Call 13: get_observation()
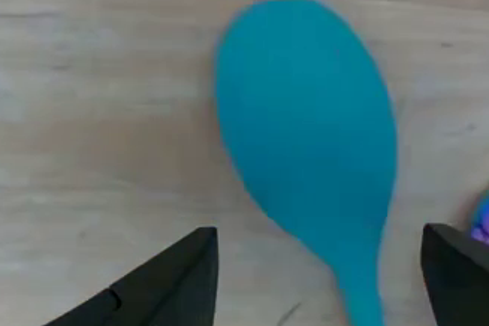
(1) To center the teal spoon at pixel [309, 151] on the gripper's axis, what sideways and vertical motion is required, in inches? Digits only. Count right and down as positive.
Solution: -0.1, -0.7
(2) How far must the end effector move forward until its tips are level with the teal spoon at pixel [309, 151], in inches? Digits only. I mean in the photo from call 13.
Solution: 0.3
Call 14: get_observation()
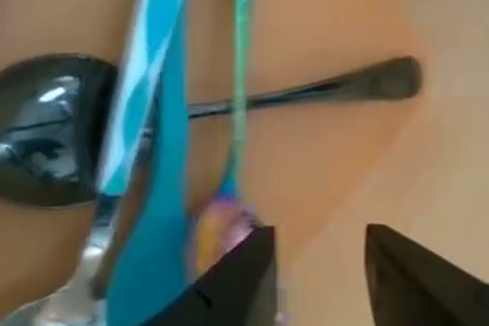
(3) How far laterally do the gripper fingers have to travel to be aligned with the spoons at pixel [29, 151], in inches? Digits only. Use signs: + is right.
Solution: -2.7
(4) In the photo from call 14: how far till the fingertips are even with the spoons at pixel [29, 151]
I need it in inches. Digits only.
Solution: 0.5
